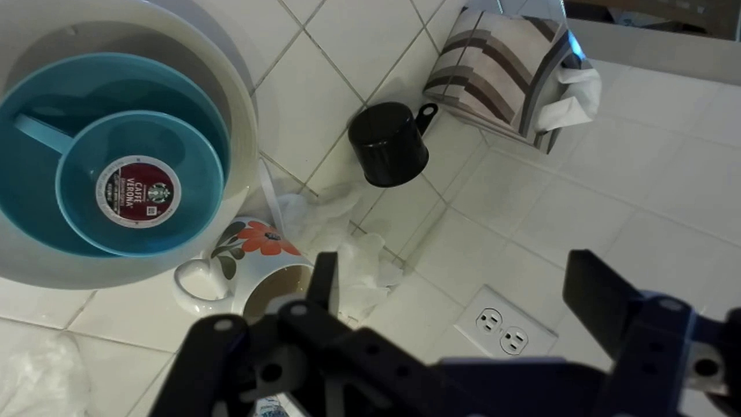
The distance from the camera to the grey-white plate is 0.396 m.
The true width of the black scoop is 0.082 m.
Of the outlet and the white flowered mug, the one in front from the camera's view is the white flowered mug.
Between the teal cup and the black scoop, the lens is nearest to the teal cup.
In this photo, of the striped tissue box and the teal bowl, the more distant one is the striped tissue box.
